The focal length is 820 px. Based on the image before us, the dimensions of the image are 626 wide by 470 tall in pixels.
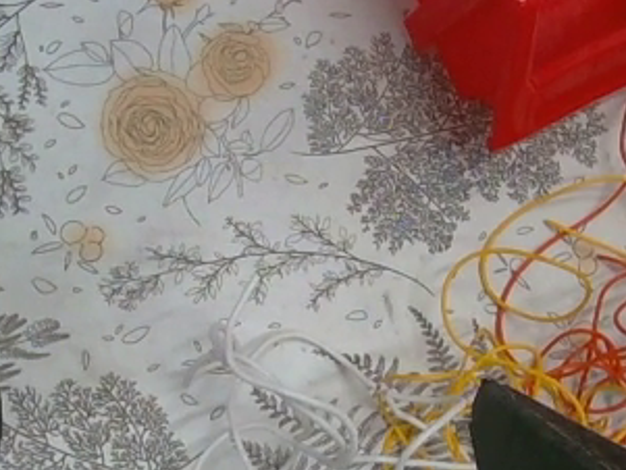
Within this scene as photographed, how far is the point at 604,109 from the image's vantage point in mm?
365

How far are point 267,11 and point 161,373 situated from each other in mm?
148

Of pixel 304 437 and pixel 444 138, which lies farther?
pixel 444 138

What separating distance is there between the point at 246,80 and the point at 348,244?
0.250 ft

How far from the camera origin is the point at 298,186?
0.326 meters

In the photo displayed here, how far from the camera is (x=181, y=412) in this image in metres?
0.306

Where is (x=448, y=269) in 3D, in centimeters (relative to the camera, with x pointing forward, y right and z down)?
(33.9, 5.5, 1.5)

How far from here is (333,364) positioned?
0.323 metres

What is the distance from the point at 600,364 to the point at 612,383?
0.039 feet

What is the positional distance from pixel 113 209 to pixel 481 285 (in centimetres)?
15.2

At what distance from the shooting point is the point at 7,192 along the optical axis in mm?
297

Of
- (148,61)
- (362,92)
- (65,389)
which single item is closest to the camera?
(65,389)

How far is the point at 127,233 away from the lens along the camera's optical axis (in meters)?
0.307

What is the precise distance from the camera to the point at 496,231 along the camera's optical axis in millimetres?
346

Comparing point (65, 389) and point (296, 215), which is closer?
point (65, 389)

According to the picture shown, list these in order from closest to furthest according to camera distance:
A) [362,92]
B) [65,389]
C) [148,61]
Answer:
[65,389], [148,61], [362,92]

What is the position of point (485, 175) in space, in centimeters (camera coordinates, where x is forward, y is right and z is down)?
(34.8, 7.1, -2.4)

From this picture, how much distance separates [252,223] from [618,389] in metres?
0.172

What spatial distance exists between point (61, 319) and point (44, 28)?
11.0 cm

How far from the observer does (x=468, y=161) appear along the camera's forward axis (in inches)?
13.63

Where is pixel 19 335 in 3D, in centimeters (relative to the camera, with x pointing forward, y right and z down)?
(29.3, -10.9, 3.7)

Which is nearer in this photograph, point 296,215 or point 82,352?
point 82,352

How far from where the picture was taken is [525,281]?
0.348 m
